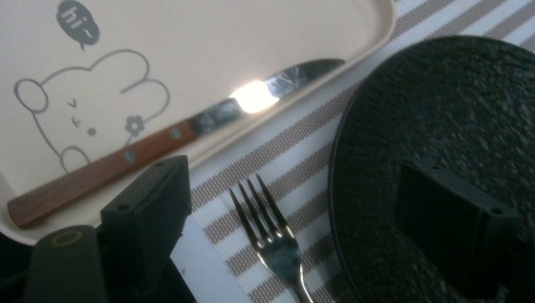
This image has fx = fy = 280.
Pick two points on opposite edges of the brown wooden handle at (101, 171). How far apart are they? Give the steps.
Physical size ≈ 1.3 cm
Edges: (96, 161), (107, 182)
Size in the image = sqrt((107 - 96)^2 + (182 - 161)^2) = 24 px
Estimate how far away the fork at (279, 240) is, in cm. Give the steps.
Physical size ≈ 2.4 cm
Edges: (257, 252), (292, 234)
Size in the image = sqrt((292 - 257)^2 + (252 - 234)^2) = 39 px
Depth = focal length * physical size / size in the image = 280 * 2.4 / 39 = 17.2 cm
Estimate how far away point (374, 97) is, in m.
0.162
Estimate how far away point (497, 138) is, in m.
0.182
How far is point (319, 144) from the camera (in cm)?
17.6
